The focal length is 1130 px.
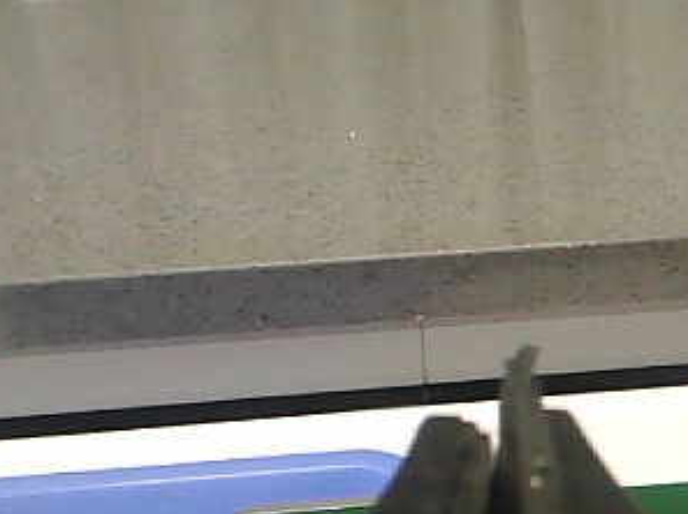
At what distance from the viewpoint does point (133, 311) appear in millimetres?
619

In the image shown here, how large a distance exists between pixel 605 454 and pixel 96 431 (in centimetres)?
28.2

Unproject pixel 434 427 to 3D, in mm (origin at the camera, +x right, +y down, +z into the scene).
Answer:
(9, 17, 112)

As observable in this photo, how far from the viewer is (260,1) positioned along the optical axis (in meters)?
1.16

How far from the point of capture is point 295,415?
0.66 meters

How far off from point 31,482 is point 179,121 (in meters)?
0.33

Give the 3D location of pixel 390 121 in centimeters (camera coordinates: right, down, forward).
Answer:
(3.2, -9.6, 80.0)

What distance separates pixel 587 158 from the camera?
713 mm

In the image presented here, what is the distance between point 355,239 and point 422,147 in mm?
144

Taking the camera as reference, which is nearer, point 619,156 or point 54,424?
point 54,424

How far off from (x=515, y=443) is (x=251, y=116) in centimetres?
73.2

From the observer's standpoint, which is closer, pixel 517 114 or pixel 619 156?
pixel 619 156

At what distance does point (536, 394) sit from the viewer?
0.405 feet

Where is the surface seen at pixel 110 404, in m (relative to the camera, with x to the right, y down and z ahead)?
(-0.127, 0.081, 0.654)

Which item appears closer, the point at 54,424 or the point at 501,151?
the point at 54,424

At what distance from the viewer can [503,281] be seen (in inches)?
23.84

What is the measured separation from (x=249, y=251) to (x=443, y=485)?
525 millimetres

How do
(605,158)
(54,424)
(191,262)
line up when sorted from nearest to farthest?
(191,262) → (54,424) → (605,158)

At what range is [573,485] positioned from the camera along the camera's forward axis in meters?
0.10

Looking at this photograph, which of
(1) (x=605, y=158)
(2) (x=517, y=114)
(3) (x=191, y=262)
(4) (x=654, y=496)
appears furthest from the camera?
(2) (x=517, y=114)

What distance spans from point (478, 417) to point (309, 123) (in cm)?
27.4

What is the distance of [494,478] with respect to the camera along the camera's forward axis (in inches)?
4.36

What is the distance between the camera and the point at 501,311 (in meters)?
0.61
